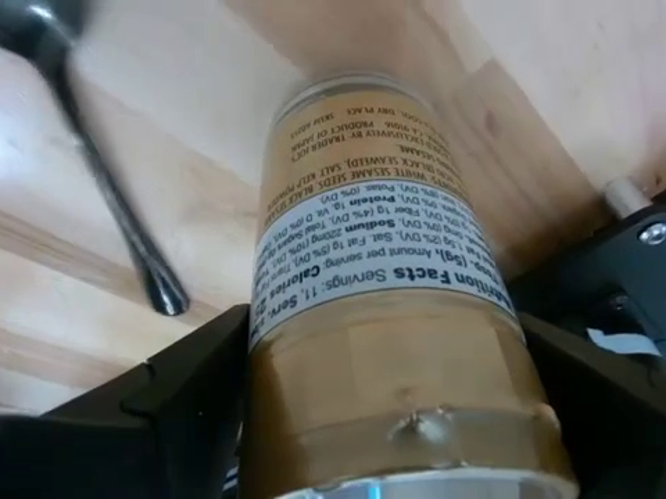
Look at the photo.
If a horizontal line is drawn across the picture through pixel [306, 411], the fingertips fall above it.
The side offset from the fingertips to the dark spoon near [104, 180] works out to 92 mm left.
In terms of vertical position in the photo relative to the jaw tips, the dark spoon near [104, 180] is further up.
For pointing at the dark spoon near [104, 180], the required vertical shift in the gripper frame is up.
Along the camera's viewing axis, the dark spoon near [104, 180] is 155 mm out.
